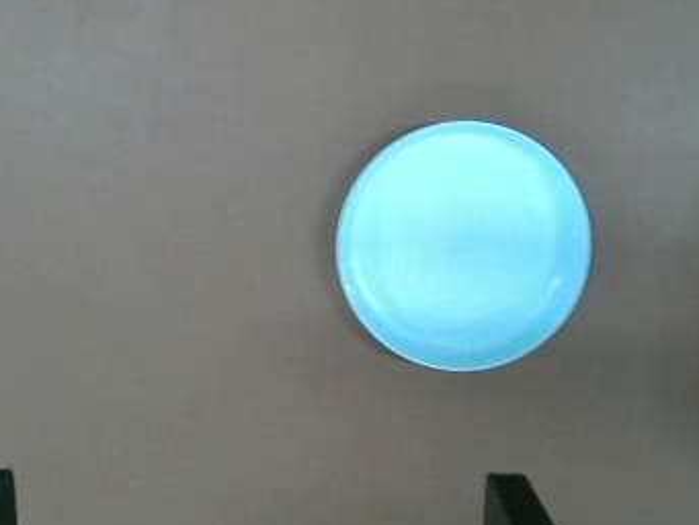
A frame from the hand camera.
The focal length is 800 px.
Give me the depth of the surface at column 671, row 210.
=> 0.616 m.
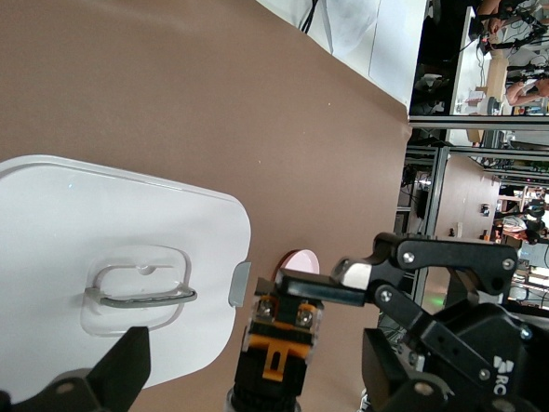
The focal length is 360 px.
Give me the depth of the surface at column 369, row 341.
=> 0.137 m.
